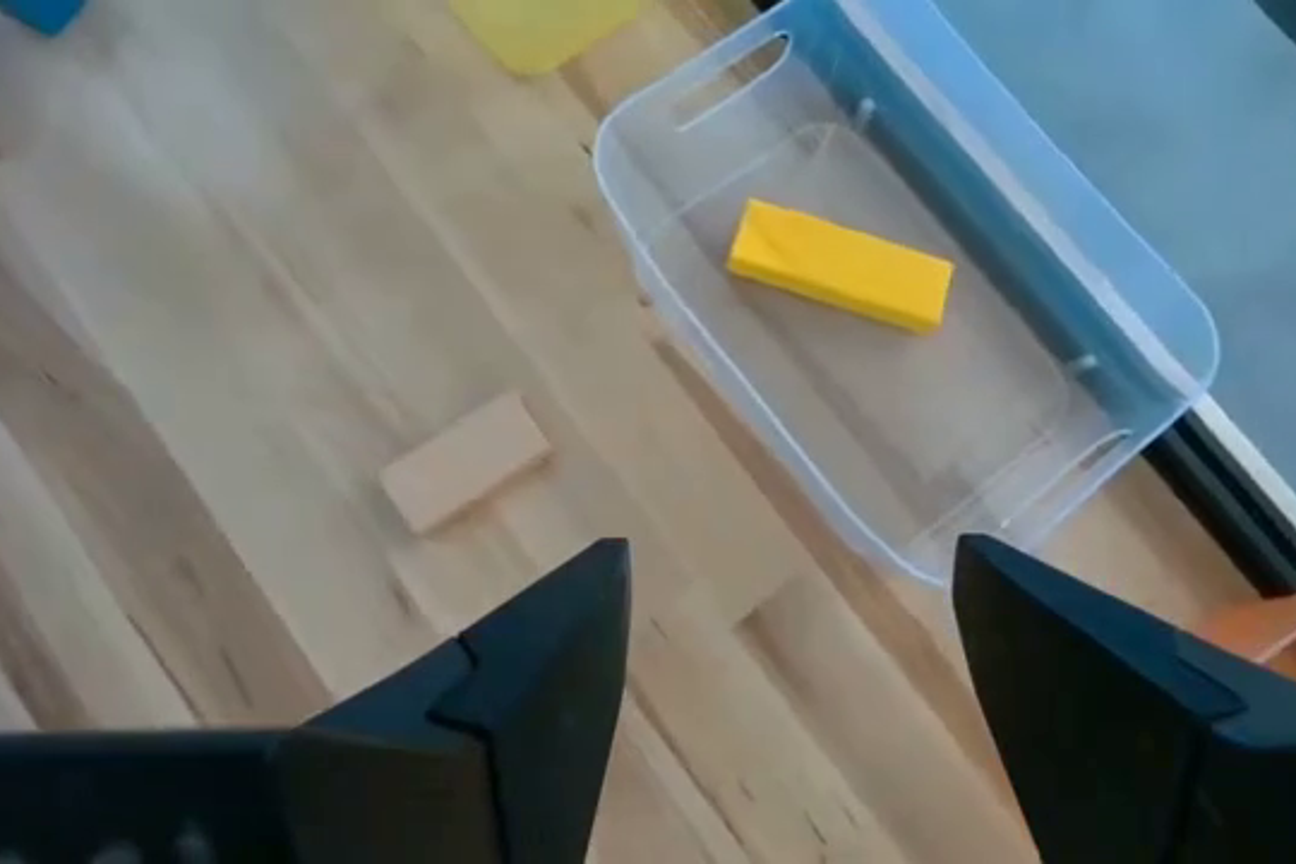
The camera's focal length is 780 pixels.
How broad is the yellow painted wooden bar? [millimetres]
34 mm
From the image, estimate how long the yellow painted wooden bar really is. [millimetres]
92 mm
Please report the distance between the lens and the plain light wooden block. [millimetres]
301 mm
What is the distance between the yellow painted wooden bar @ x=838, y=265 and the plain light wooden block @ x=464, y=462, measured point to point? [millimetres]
170 mm
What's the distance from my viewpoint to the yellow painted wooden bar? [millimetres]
321 mm
